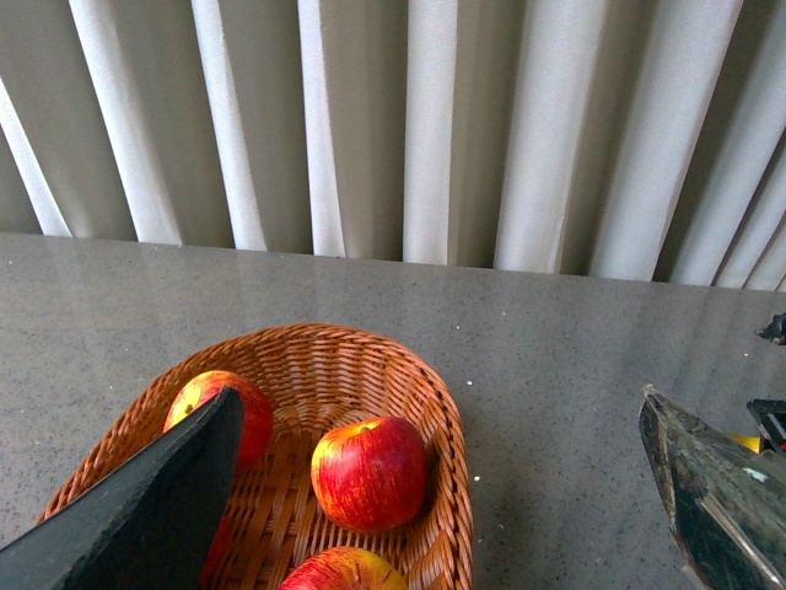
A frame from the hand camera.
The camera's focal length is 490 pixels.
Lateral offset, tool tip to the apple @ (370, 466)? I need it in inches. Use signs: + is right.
-0.8
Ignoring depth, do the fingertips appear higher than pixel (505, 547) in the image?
yes
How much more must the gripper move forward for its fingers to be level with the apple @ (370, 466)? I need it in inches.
4.7
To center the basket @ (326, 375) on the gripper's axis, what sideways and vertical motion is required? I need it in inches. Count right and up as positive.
-2.6, -8.0
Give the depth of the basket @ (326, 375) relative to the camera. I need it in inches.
17.1
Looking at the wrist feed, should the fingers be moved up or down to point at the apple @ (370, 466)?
down
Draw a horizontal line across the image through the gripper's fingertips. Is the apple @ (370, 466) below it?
yes
